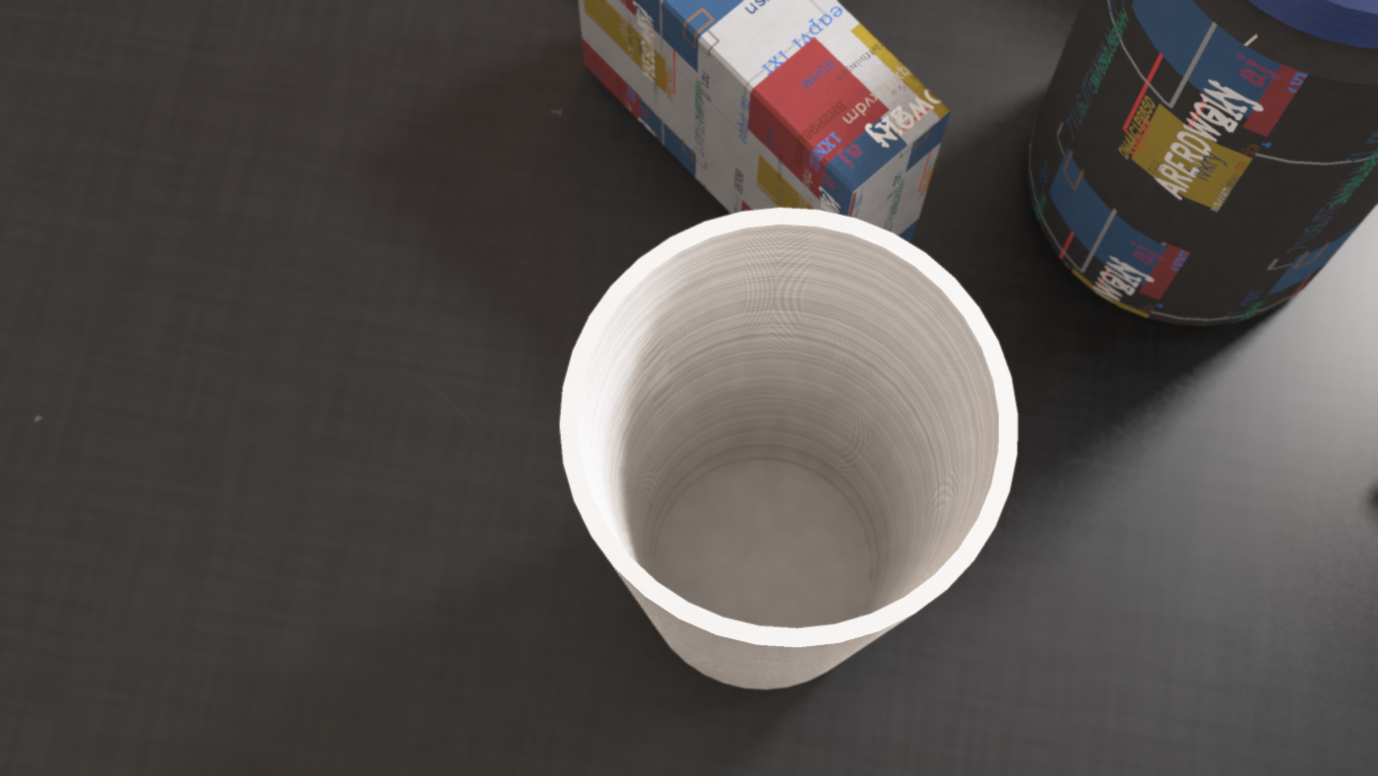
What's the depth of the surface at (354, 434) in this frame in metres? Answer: 0.450 m
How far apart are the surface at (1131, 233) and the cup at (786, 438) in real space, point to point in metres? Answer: 0.084 m
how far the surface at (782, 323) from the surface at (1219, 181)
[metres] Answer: 0.088 m
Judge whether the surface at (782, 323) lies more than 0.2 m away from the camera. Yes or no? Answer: yes
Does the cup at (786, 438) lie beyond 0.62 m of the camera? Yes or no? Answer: no
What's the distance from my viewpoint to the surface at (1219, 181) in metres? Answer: 0.383 m
